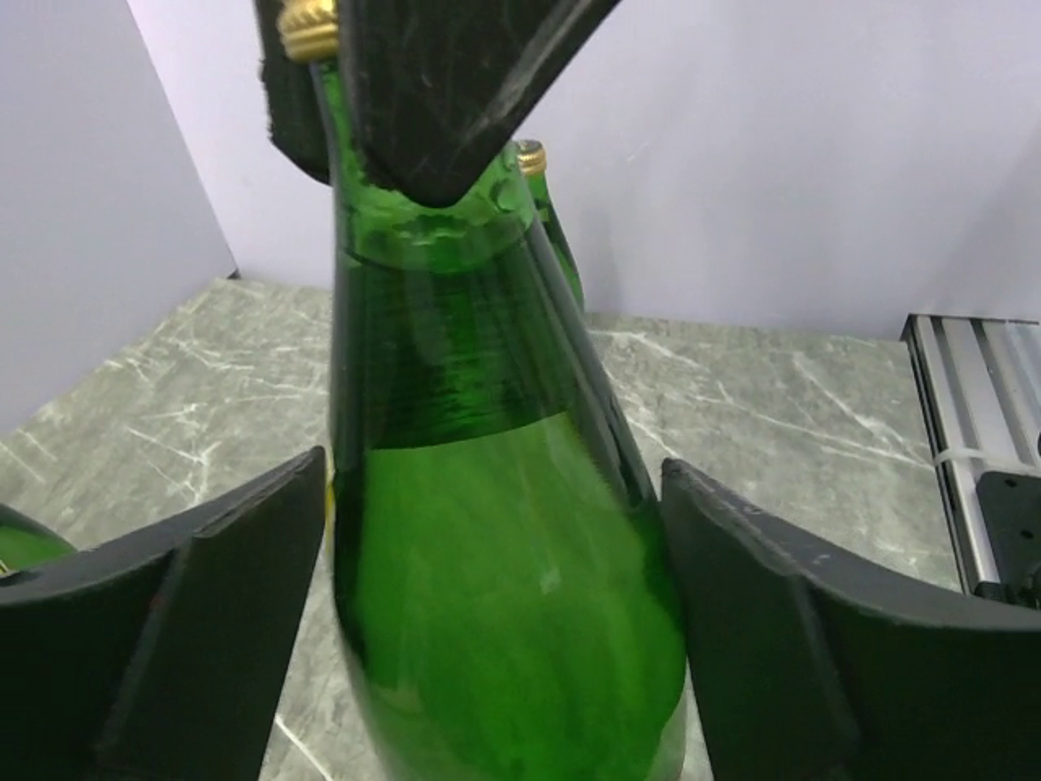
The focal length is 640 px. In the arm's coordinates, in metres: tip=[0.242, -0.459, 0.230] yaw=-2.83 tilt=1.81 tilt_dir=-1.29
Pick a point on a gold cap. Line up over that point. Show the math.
Gold cap: pixel (309, 28)
Going straight down, the gripper lands: below the image
Offset right in the image ≈ -0.009 m
Offset up in the image ≈ -0.023 m, after correcting for the viewing angle (in raw pixels, the point is above the landing spot)
Image right, in the arm's axes = (cos(yaw), sin(yaw)) = (cos(-2.83), sin(-2.83)) = (-0.952, -0.307)
Image up, in the arm's axes = (-sin(yaw), cos(yaw)) = (0.307, -0.952)
Move = offset right * image right + offset up * image up = -0.009 * (-0.952, -0.307) + (-0.023) * (0.307, -0.952) = (0.002, 0.025) m
New position = tip + move = (0.242, -0.459) + (0.002, 0.025) = (0.244, -0.434) m
Length of the move = sqrt(0.002^2 + 0.025^2) = 0.025 m
Lined up to begin with (within 0.02 m)? 0.025 >= 0.02, so no
